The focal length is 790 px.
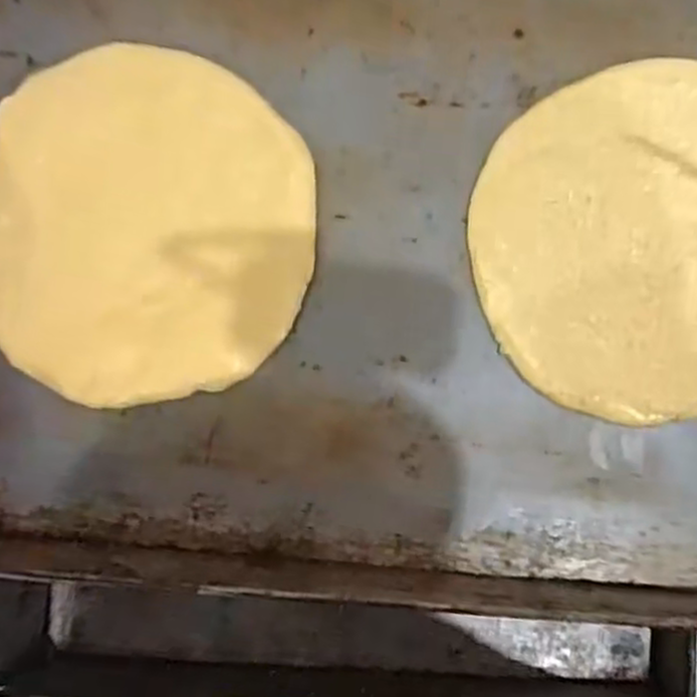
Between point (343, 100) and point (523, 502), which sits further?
point (343, 100)

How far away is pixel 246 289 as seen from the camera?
0.467m

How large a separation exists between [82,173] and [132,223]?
4.0 centimetres

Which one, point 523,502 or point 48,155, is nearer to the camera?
point 523,502

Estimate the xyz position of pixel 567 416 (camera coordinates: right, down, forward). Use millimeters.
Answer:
(127, 39, 436)

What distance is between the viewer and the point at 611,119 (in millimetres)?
441

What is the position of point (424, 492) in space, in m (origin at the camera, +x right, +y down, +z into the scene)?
(0.046, 0.084, 0.450)

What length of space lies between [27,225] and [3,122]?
2.42 inches

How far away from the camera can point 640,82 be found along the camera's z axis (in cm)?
43.9

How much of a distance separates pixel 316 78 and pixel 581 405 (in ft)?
0.819

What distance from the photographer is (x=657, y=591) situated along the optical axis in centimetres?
42.1

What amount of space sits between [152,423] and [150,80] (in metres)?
0.199

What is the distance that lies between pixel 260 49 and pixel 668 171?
25.2 cm

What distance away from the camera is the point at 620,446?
1.421ft

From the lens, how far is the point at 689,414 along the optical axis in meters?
0.416

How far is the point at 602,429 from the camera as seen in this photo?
43.3cm

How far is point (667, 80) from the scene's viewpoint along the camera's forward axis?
1.434ft

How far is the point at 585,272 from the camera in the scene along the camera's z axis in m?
0.438

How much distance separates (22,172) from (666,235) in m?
0.371

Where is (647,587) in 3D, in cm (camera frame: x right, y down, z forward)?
(17.1, 13.6, 42.2)

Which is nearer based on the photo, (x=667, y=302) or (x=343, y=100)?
(x=667, y=302)
